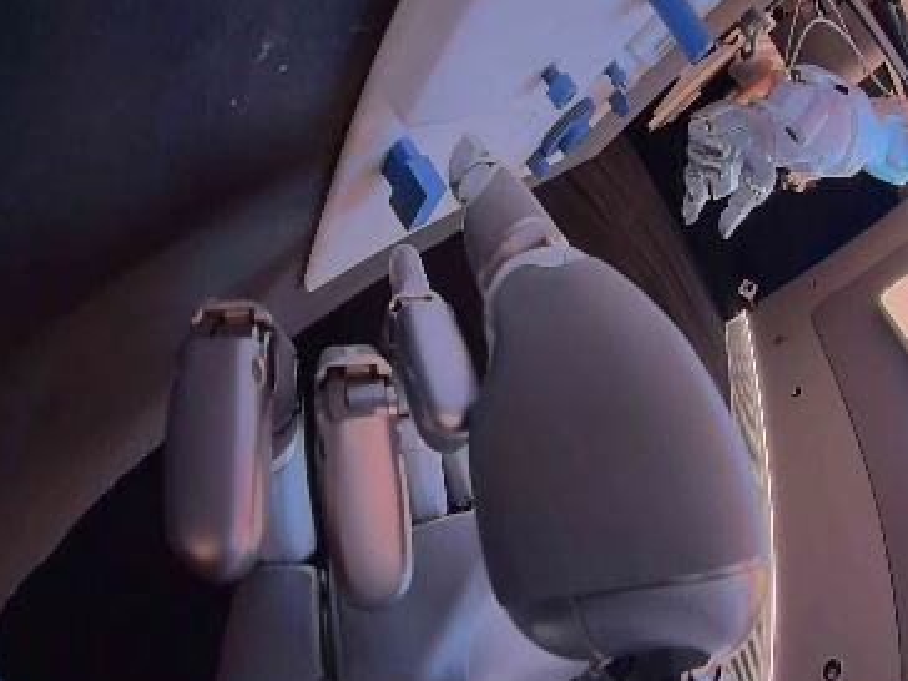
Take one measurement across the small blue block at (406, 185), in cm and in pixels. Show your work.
True span ≈ 2.2 cm
Edge pixels: (389, 197), (433, 168)
Apparent span = √((433 - 389)² + (197 - 168)²) = 53 px
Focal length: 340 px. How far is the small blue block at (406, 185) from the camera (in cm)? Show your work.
Depth = focal length · true span / apparent span = 340 · 2.2 / 53 = 14.1 cm
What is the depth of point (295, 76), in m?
0.070
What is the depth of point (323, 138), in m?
0.098
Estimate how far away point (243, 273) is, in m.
0.114
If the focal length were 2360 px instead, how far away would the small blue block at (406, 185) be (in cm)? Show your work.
Depth = focal length · true span / apparent span = 2360 · 2.2 / 53 = 98.0 cm
